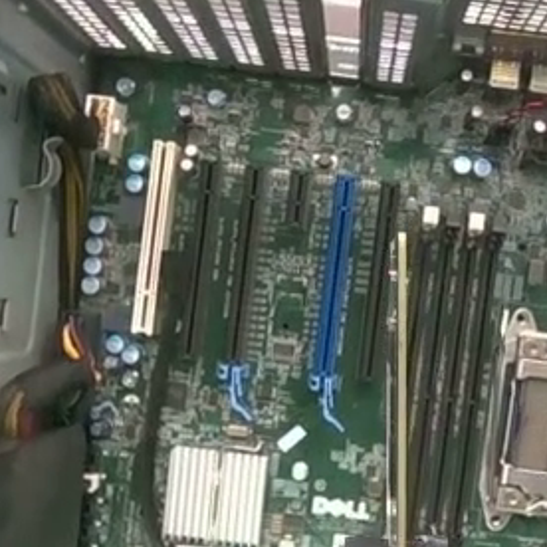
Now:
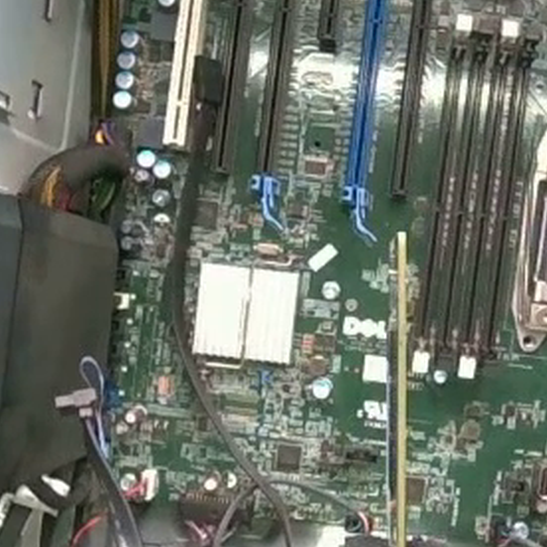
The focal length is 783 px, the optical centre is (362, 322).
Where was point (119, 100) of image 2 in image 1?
[87, 286]
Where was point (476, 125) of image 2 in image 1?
[443, 311]
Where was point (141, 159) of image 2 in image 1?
[110, 345]
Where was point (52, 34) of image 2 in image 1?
[16, 245]
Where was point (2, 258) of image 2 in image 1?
out of view
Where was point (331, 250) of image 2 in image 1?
[300, 431]
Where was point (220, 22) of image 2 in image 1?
[189, 203]
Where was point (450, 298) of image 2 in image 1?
[418, 479]
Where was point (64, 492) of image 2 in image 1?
out of view
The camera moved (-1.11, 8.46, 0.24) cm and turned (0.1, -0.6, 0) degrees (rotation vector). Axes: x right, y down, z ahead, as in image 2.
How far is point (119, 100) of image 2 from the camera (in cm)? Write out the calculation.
Same point in image 1: (87, 286)
Lens distortion: small
Corrected for the turn = (87, 286) rotated by (-0.1, 0.6, 0) degrees = (96, 287)
Shift in y = 287 − 100 = 187 px
Pixels from centre = 287 − 322 = -35 px
Depth = (focal length × move down − pixels from centre × move ahead) / shift = (783 × 8.46 − (-35) × 0.24) / 187 = (6624.18 − (-8.4)) / 187 = 6632.58 / 187 = 35.5 cm
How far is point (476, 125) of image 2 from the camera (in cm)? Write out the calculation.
Same point in image 1: (443, 311)
Lens distortion: small
Corrected for the turn = (443, 311) rotated by (-0.1, 0.6, 0) degrees = (451, 312)
Shift in y = 312 − 125 = 187 px
Pixels from centre = 312 − 322 = -10 px
Depth = (focal length × move down − pixels from centre × move ahead) / shift = (783 × 8.46 − (-10) × 0.24) / 187 = (6624.18 − (-2.4)) / 187 = 6626.58 / 187 = 35.4 cm
